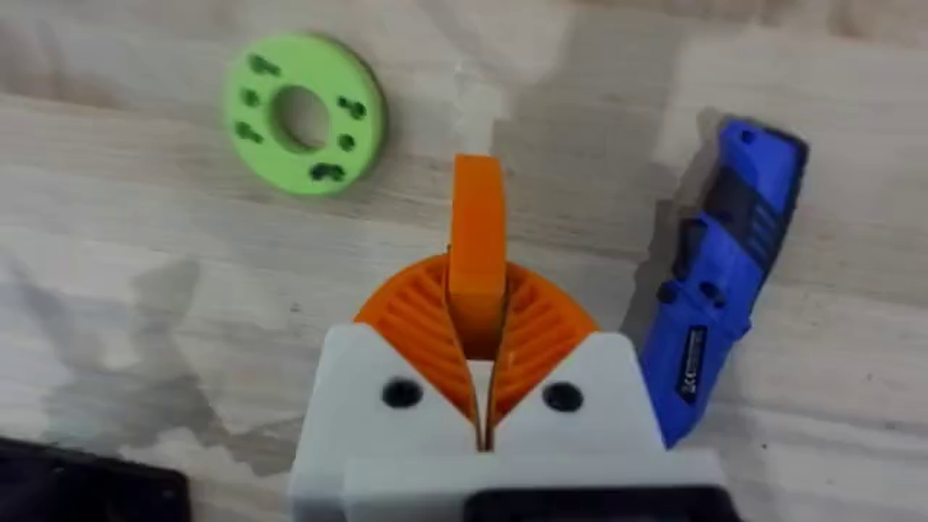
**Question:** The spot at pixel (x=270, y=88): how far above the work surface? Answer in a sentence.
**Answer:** Measured up from the work surface, the spot at pixel (x=270, y=88) is at 2.2cm.

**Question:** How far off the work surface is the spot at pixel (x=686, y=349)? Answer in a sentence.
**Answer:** Measured up from the work surface, the spot at pixel (x=686, y=349) is at 3.6cm.

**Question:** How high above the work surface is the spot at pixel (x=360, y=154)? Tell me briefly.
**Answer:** The spot at pixel (x=360, y=154) is 2.0cm above the work surface.

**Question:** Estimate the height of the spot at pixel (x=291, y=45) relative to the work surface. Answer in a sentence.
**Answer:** Relative to the work surface, the height of the spot at pixel (x=291, y=45) is 2.2cm.

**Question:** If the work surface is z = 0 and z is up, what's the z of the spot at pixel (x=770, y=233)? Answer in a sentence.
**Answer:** Relative to the work surface, the height of the spot at pixel (x=770, y=233) is 3.7cm.

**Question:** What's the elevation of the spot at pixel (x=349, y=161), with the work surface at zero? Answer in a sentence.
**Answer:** Relative to the work surface, the height of the spot at pixel (x=349, y=161) is 2.0cm.

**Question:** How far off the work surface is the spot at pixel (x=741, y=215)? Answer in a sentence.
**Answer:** Measured up from the work surface, the spot at pixel (x=741, y=215) is at 3.4cm.

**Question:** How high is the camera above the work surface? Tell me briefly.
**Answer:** The lens's height over the work surface is 31.6cm.

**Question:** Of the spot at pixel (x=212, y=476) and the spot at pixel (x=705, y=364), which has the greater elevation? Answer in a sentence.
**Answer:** Of the spot at pixel (x=212, y=476) and the spot at pixel (x=705, y=364), the spot at pixel (x=705, y=364) is higher.

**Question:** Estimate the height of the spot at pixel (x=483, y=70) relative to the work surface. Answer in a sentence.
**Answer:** Relative to the work surface, the height of the spot at pixel (x=483, y=70) is 0.0cm.

